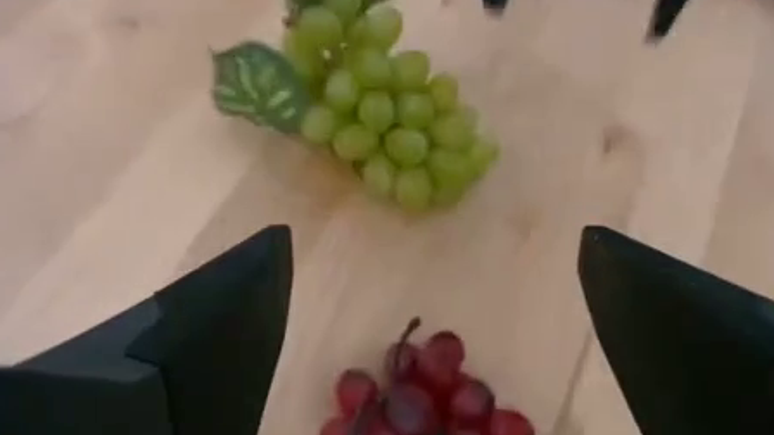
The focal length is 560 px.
Query: how much up/down does the arm need to go, in the gripper's own frame, to face the red grapes at pixel (420, 404) straight on
A rough figure will do.
Result: 11 centimetres down
Query: Looking down the gripper's axis, how far ahead of the tips is the red grapes at pixel (420, 404)? A rough figure will do.
Result: roughly 7 centimetres
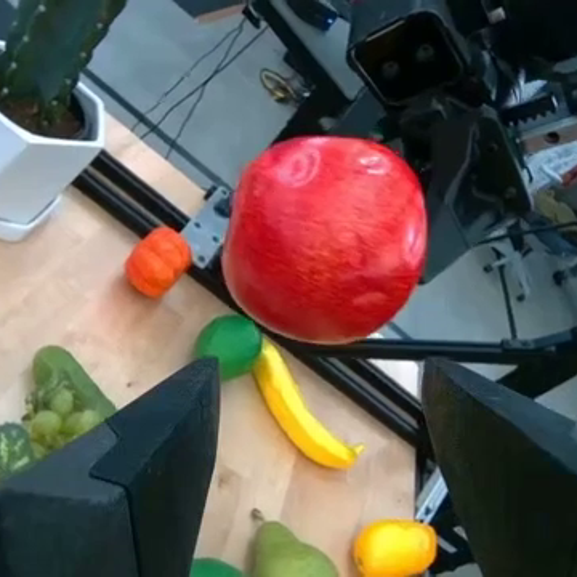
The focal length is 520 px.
Query: how much up/down does the arm need to go, in the gripper's own frame, to face the white potted green cactus straight on
A rough figure will do.
Result: 5 centimetres up
Query: Looking down the gripper's axis, how far ahead of the tips is the white potted green cactus? A rough figure will do.
Result: roughly 37 centimetres
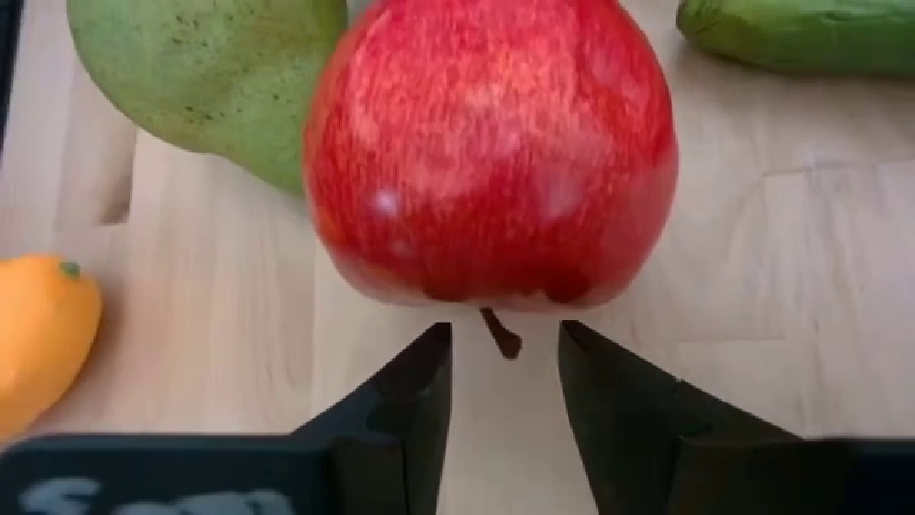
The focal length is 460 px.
Query: how much up/down does the arm need to go, in the gripper's own frame, to face the glossy red toy apple at pixel (491, 150) straight on
A rough figure will do.
Result: 5 centimetres up
Query: Looking down the gripper's axis, how far ahead of the tips is the speckled green pear at pixel (215, 79)? A rough figure will do.
Result: roughly 4 centimetres
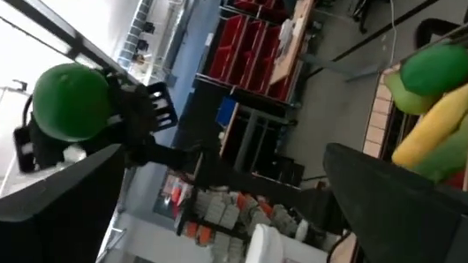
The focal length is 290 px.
Query: Looking down the gripper's axis, how far ahead of the tips is the banana at pixel (437, 124)? A rough figure will do.
Result: roughly 24 centimetres
